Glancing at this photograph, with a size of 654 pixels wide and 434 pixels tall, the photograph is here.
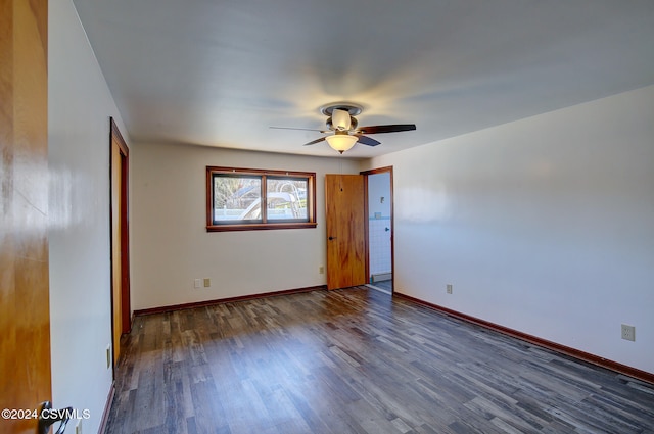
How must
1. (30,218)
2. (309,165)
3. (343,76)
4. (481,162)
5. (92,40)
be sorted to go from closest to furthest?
(30,218) → (92,40) → (343,76) → (481,162) → (309,165)

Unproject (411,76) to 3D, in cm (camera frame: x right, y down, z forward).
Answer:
(60, -100, 221)

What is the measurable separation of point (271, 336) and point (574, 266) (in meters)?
3.13

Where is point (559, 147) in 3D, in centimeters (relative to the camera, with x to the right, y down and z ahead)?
(227, -68, 303)

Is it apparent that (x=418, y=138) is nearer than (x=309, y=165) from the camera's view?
Yes

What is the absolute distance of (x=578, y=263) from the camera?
2900 millimetres

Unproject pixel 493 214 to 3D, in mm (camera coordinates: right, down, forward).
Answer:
(1939, -24, 3617)

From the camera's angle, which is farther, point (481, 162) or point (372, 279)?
point (372, 279)

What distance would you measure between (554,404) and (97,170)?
11.6ft

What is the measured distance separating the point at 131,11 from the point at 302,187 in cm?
399

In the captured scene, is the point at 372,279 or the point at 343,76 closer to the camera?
the point at 343,76

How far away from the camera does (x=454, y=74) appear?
2.18 metres

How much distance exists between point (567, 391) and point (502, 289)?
1303 millimetres

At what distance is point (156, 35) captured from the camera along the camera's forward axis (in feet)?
5.52

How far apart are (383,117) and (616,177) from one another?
6.88 feet

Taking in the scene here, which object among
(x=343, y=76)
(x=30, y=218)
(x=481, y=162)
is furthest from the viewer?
(x=481, y=162)

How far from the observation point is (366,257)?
584 centimetres

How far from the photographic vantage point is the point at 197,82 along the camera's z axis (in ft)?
7.45

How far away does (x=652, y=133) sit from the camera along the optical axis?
8.05 ft

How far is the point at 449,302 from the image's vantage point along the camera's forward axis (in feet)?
13.7

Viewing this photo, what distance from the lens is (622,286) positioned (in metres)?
2.63

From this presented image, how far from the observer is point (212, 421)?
2.06m

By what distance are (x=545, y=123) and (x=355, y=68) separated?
2.25 m
